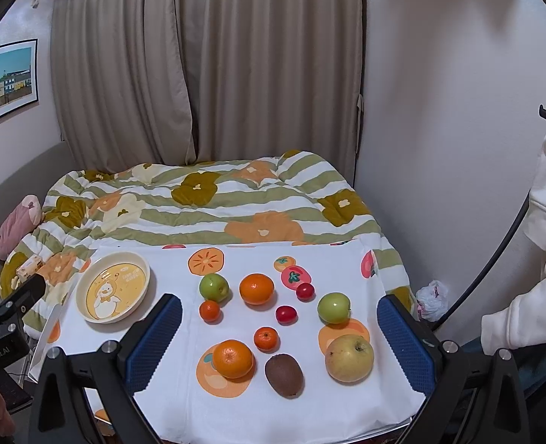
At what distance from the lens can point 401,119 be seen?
888 millimetres

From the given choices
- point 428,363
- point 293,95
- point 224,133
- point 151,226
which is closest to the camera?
point 428,363

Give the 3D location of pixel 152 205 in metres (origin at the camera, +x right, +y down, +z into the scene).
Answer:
(-0.573, -0.082, 0.992)

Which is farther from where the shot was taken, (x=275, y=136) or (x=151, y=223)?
(x=275, y=136)

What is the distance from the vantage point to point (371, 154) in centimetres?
124.7

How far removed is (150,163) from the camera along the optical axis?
1.308m

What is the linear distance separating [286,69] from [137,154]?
1097mm

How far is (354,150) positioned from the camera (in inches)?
55.64

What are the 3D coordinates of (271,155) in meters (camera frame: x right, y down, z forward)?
(-0.013, -0.434, 1.475)

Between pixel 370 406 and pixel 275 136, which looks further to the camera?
pixel 275 136

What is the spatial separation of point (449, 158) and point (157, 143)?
5.045 ft

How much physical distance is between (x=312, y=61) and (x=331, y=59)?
4.50 inches

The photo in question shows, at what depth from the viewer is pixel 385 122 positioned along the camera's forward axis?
40.72 inches

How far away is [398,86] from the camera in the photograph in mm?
845

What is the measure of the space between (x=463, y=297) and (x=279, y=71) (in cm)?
139.1

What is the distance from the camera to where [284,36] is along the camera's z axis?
3.374 ft

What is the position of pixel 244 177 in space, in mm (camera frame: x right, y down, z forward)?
(-147, -229, 1166)

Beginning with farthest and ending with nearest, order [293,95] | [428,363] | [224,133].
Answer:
[224,133] > [293,95] > [428,363]

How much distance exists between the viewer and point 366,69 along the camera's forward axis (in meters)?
1.106

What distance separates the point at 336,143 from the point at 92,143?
1757mm

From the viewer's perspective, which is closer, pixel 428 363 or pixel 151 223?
pixel 428 363

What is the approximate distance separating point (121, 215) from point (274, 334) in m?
0.980

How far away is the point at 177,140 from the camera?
4.009 feet
